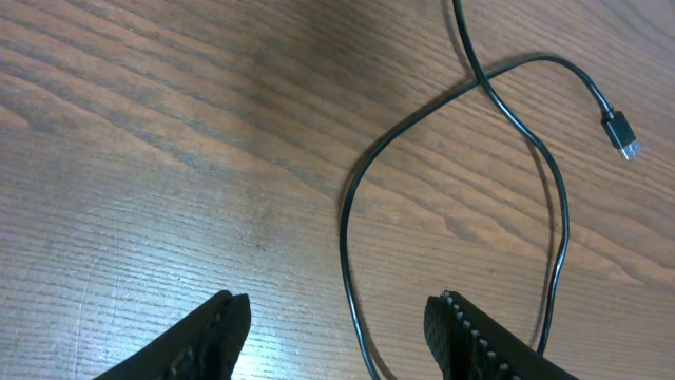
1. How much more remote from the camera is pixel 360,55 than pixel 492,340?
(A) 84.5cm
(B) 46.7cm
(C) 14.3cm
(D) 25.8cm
(C)
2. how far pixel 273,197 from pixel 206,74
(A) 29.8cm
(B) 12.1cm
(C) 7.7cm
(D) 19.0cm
(C)
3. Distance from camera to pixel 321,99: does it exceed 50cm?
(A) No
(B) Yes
(A)
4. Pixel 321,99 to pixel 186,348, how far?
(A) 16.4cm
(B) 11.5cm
(A)
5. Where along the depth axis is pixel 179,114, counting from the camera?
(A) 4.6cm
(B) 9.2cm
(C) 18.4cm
(C)
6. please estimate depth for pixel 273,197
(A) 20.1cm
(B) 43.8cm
(A)
